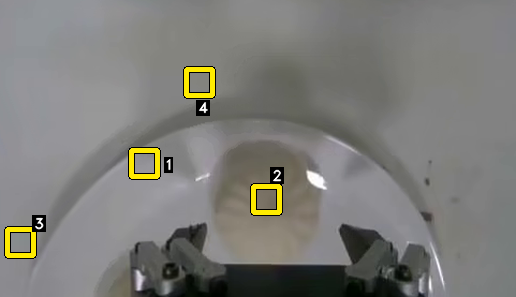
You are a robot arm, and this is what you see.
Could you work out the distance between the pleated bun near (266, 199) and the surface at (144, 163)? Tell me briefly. Roughly 90 mm.
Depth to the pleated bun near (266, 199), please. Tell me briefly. Depth: 244 mm.
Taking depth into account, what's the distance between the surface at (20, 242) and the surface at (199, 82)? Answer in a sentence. I get 177 mm.
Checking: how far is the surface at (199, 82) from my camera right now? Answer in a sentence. It's roughly 281 mm from the lens.
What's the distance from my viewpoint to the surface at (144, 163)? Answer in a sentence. I'd estimate 252 mm.
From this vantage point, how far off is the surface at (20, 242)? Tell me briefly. Approximately 257 mm.
